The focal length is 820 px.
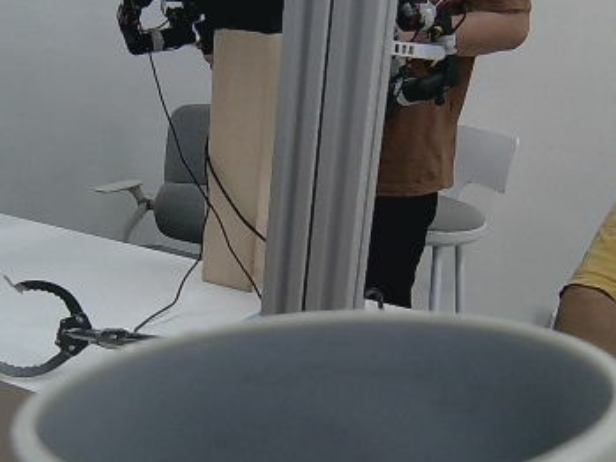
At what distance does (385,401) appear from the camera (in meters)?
0.149

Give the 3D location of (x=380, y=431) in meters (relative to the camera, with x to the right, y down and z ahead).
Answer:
(0.013, 0.037, 0.150)

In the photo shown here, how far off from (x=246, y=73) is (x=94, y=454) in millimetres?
1129

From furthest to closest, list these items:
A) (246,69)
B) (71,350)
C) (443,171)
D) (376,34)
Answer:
(443,171), (246,69), (71,350), (376,34)

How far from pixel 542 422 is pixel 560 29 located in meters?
2.296

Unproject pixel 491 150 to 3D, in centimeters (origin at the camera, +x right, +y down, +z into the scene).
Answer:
(46.1, -20.1, 209.5)

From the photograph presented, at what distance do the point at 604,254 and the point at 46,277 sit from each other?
86.2cm

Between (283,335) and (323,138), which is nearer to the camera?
(283,335)

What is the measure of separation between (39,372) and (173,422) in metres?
0.844

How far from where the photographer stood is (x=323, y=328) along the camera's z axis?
151 millimetres

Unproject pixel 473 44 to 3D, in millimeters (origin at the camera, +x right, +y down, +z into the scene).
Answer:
(309, -347, 1568)

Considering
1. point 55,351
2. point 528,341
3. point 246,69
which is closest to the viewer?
point 528,341

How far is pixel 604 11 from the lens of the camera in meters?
2.211

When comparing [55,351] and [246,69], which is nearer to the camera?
[55,351]

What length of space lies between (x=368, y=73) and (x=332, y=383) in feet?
1.142

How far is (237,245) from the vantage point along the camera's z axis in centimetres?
127.9

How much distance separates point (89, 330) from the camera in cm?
94.4

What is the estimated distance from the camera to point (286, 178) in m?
0.511

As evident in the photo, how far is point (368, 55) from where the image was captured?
474 millimetres

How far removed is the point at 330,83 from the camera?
487 mm

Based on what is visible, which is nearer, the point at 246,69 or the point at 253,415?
the point at 253,415

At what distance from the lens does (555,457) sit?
9.3 centimetres

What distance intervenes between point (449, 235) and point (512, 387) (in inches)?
73.37
